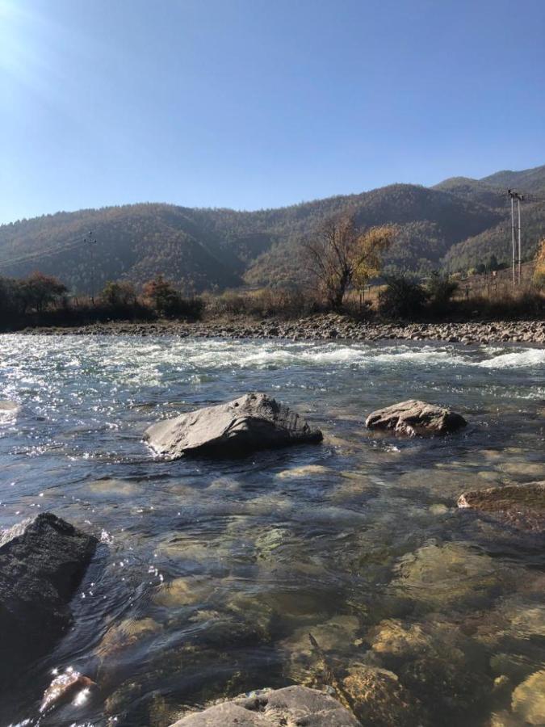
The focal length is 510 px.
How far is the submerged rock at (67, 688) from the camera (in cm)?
267.2
